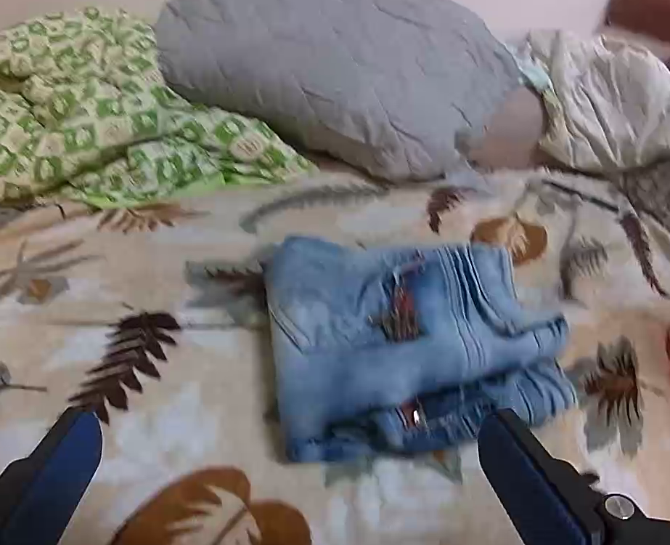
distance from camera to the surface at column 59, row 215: 0.478 m
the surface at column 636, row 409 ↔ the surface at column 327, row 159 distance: 0.552 m
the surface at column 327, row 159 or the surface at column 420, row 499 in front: the surface at column 420, row 499
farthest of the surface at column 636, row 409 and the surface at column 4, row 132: the surface at column 4, row 132
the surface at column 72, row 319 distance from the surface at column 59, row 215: 0.202 m
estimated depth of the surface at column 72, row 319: 0.350 m
